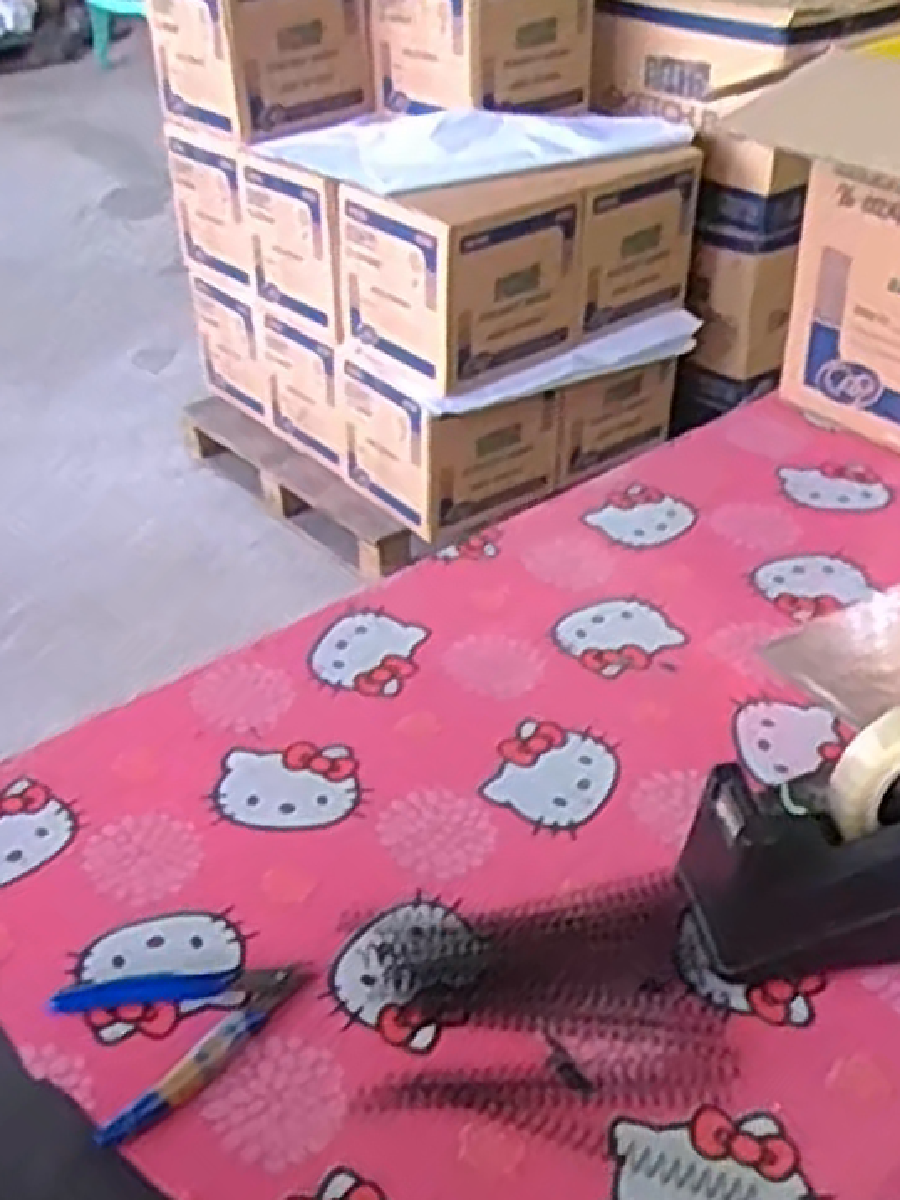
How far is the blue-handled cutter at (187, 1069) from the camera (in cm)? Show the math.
Edge pixels: (97, 1141), (306, 968)
Real size across the view ≈ 13.1 cm
Size in pixels = √((306 − 97)² + (1141 − 968)²) = 271 px
Focal length ≈ 1260 px
Distance from the camera = focal length × real size ÷ size in pixels = 1260 × 13.1 ÷ 271 = 60.9 cm
